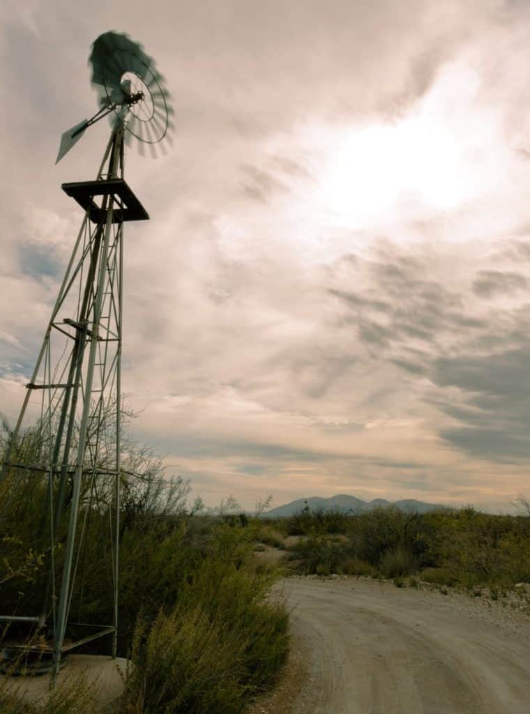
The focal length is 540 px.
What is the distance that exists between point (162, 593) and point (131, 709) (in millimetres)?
3759

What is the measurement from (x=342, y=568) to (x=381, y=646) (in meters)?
9.51

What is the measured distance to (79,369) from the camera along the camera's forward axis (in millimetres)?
7293

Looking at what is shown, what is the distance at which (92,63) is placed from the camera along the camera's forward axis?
8.16 meters

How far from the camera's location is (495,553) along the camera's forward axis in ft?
56.7

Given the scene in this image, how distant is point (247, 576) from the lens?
9.14 meters

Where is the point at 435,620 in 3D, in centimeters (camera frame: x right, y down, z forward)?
(353, 547, 1116)

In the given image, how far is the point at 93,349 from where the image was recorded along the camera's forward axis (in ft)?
22.9

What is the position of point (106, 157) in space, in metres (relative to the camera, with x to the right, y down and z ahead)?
(-2.43, -3.04, 8.23)

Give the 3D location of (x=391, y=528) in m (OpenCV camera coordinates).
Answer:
(4.86, 6.58, 20.67)

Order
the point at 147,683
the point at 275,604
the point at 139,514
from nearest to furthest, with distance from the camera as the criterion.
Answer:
the point at 147,683 → the point at 275,604 → the point at 139,514

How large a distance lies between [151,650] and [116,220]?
6029 millimetres

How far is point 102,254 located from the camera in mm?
7676

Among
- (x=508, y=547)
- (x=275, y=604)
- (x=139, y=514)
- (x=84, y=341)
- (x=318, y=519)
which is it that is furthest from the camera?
(x=318, y=519)

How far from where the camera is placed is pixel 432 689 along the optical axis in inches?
289

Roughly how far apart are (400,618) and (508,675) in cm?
366

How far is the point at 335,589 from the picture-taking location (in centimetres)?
1558

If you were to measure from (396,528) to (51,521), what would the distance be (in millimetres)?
16359

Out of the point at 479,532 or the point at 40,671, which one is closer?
the point at 40,671

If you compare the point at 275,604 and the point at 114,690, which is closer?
the point at 114,690

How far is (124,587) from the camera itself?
8359 millimetres

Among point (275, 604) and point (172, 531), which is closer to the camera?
point (275, 604)

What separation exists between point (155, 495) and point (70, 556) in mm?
6547
